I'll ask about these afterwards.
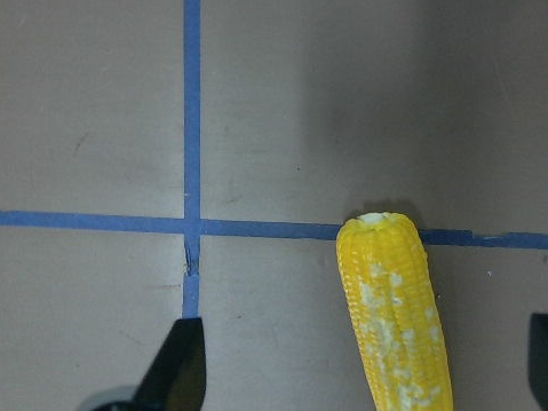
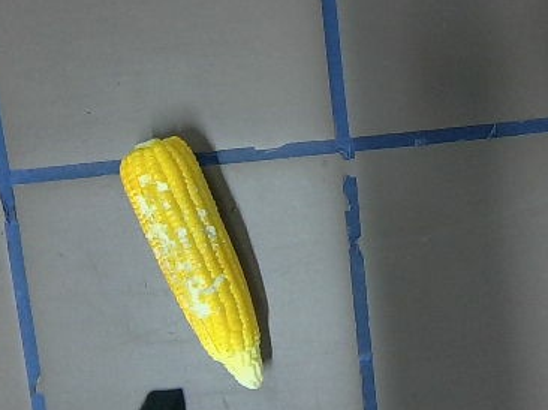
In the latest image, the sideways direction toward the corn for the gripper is left.
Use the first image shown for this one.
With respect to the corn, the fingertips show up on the left side of the frame.
